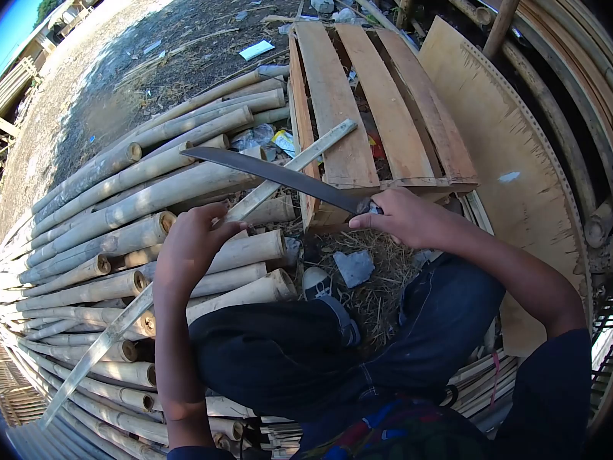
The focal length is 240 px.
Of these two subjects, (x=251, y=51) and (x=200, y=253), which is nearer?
(x=200, y=253)

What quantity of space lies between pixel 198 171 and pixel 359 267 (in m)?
0.516

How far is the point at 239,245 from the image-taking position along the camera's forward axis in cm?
56.5

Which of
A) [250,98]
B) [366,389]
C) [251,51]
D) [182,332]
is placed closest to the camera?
[182,332]

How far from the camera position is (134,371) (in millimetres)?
426

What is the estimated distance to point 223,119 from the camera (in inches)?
29.88

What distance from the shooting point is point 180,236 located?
9.15 inches

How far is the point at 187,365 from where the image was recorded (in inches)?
9.31

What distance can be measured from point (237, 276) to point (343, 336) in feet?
1.011

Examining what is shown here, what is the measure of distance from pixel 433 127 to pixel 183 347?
0.585m

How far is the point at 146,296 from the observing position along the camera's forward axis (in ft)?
0.819

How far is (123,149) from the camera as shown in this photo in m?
0.735

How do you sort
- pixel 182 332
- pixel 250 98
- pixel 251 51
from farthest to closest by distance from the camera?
pixel 251 51, pixel 250 98, pixel 182 332

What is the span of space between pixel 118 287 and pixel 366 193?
68.3 cm

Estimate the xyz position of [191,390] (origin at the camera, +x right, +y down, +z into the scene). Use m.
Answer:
(-0.156, 0.222, 0.239)

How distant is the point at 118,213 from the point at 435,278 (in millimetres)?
844

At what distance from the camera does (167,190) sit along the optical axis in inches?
21.44

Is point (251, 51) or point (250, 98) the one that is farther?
point (251, 51)

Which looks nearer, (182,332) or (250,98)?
(182,332)

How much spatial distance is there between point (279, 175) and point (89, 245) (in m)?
0.750

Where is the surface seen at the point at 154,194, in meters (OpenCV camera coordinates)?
(-0.422, -0.098, 0.549)

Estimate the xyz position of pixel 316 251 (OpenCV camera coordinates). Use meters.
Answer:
(0.034, 0.070, 0.768)

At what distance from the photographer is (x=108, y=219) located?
1.881ft
